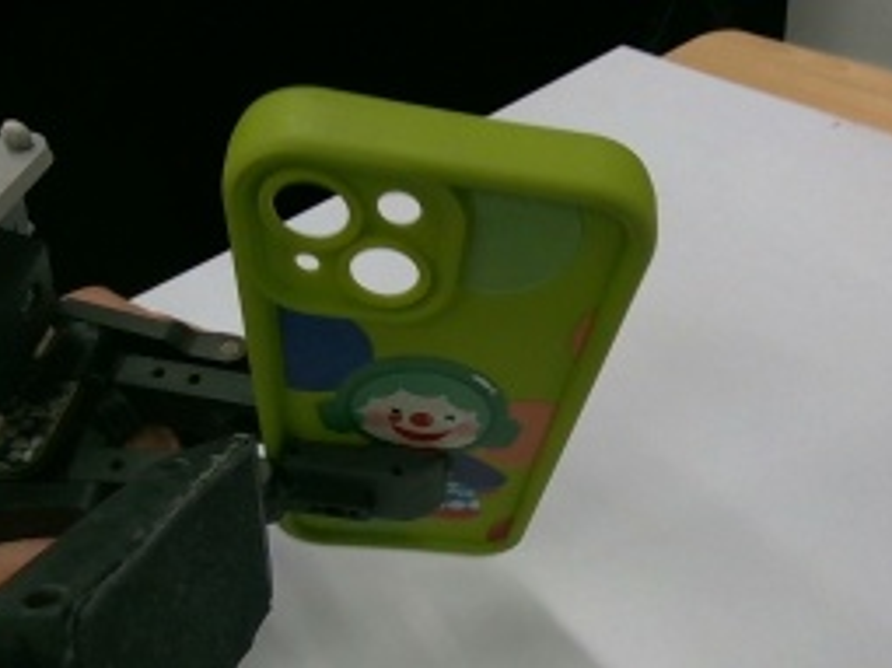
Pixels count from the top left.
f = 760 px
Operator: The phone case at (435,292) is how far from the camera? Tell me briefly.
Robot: 15.1 centimetres from the camera.
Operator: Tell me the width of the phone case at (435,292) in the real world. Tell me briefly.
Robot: roughly 7.5 centimetres
